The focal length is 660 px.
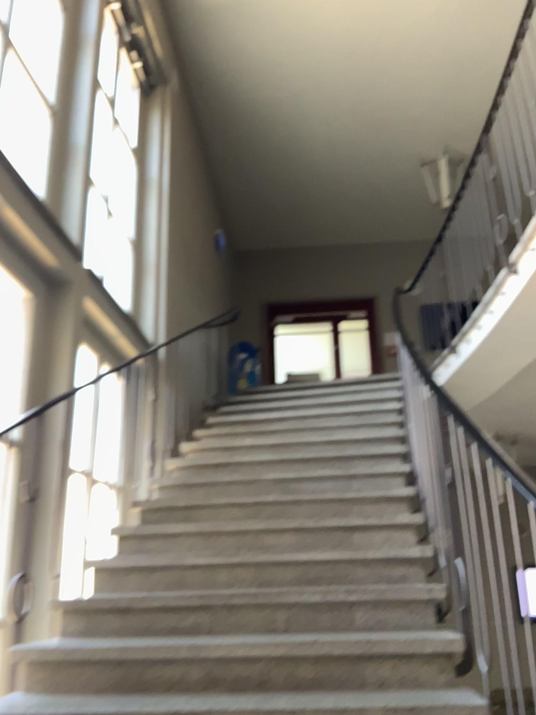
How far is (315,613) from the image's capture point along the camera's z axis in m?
2.72

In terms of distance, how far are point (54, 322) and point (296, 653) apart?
232cm

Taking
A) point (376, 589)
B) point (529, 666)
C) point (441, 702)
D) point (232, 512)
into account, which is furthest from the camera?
point (232, 512)

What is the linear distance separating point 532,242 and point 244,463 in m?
2.19

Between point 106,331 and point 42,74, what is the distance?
1633 millimetres

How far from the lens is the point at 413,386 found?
294 centimetres

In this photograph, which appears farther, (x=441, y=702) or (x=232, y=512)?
(x=232, y=512)

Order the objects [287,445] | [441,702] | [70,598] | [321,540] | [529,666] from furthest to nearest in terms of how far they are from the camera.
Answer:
[287,445], [321,540], [70,598], [441,702], [529,666]

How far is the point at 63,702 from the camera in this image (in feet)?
7.25

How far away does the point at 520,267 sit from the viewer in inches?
147

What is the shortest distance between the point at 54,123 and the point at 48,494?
2222mm

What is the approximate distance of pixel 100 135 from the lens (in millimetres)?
4491

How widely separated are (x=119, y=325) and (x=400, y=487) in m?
2.20

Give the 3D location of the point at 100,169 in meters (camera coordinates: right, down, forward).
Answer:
(-1.13, -1.27, 4.49)

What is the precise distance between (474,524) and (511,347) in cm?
282

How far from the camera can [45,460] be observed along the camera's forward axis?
3.49 m

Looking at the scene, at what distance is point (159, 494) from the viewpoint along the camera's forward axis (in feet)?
12.8

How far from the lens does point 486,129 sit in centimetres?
417

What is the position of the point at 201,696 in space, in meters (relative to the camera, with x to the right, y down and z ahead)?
(-0.23, 1.16, 2.26)

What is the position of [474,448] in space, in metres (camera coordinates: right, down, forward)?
(0.64, 0.28, 2.05)

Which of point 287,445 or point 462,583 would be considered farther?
point 287,445

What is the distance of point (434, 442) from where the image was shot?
2.75m

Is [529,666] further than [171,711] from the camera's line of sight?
No
